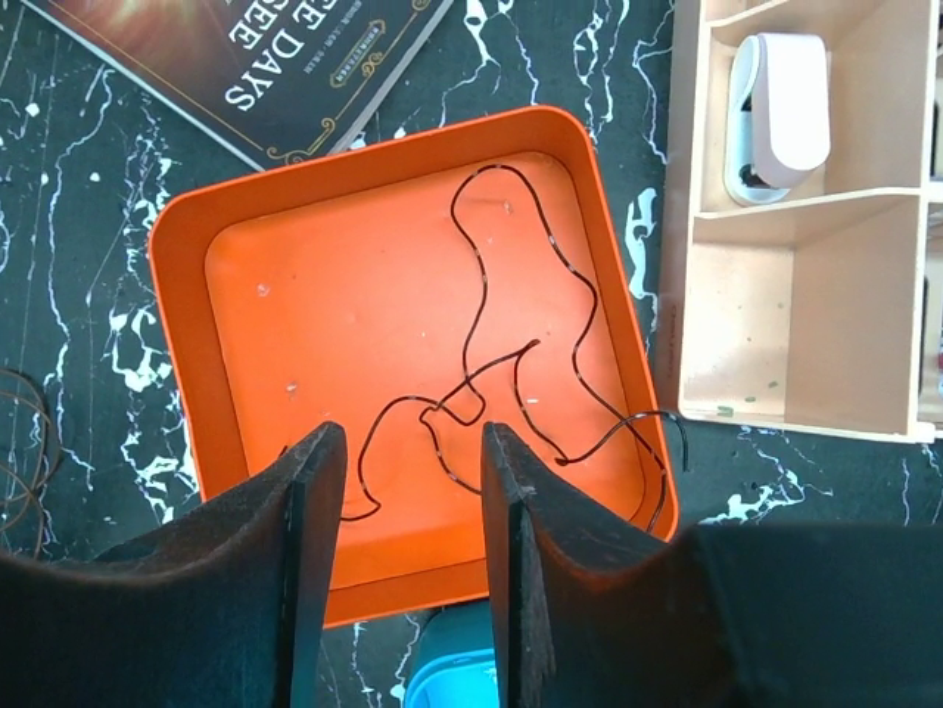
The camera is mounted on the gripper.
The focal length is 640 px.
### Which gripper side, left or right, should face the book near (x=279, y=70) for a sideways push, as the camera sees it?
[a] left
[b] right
a

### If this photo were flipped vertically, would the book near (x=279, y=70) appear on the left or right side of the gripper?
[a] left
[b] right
a

